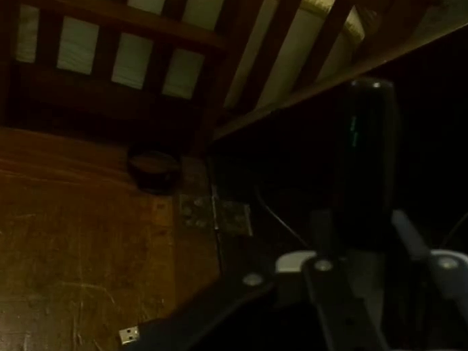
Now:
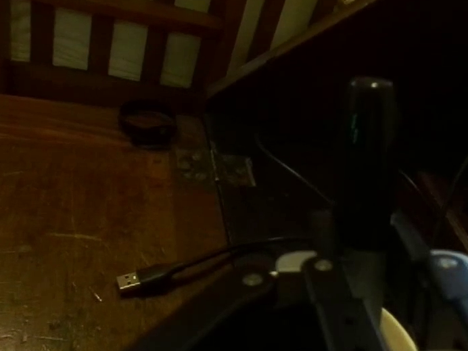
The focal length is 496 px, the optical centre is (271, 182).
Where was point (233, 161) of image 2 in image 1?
[232, 208]
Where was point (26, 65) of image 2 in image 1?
[31, 67]
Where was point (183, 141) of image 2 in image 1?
[186, 185]
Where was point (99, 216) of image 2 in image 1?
[104, 265]
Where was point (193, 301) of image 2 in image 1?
on the gripper
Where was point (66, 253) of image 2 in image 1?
[72, 304]
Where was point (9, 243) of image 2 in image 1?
[19, 291]
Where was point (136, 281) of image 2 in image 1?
[137, 335]
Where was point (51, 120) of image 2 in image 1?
[61, 158]
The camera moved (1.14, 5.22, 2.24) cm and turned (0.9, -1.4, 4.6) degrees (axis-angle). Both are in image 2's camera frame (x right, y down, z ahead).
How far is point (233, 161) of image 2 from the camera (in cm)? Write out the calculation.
Match in image 1: (232, 208)
Lens distortion: small
Corrected for the turn = (232, 208) rotated by (-0.9, 1.4, -4.6) degrees = (247, 218)
Parallax in y = 218 - 161 = 57 px
Pixels from centre = 218 - 182 = 36 px
Depth = (focal length * move down - pixels from centre * move ahead) / parallax = (496 * 5.22 - 36 * 2.24) / 57 = (2589.12 - 80.64) / 57 = 2508.48 / 57 = 44.0 cm
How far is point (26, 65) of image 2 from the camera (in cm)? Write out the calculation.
Match in image 1: (31, 67)
Lens distortion: small
Corrected for the turn = (31, 67) rotated by (-0.9, 1.4, -4.6) degrees = (39, 95)
Parallax in y = 95 - 65 = 30 px
Pixels from centre = 95 - 182 = -87 px
Depth = (focal length * move down - pixels from centre * move ahead) / parallax = (496 * 5.22 - (-87) * 2.24) / 30 = (2589.12 - (-194.88)) / 30 = 2784 / 30 = 92.8 cm
